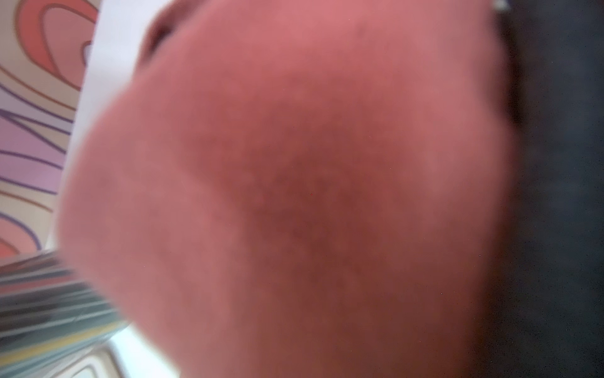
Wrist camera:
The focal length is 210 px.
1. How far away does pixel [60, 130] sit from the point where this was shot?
10.2in
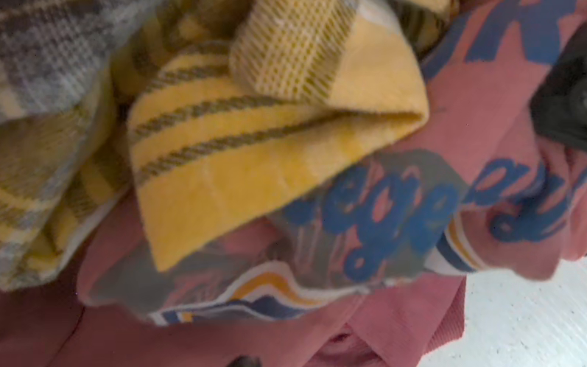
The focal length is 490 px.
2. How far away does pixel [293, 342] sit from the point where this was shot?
8.2in
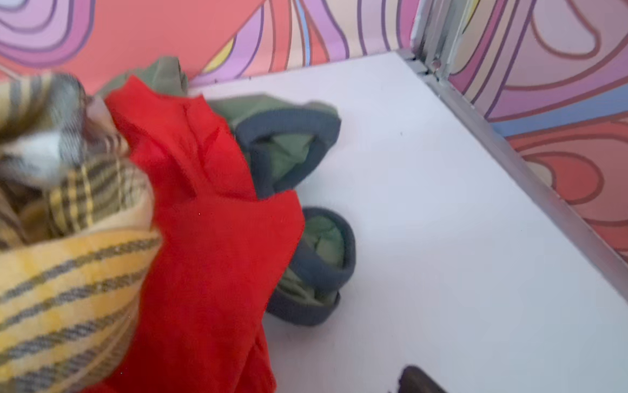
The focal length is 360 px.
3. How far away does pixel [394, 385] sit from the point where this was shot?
8.5in
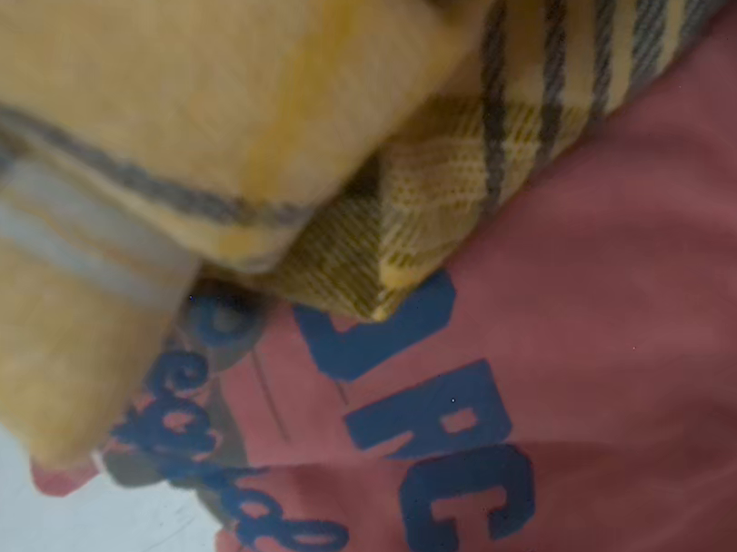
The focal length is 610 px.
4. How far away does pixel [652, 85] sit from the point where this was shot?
3.6in
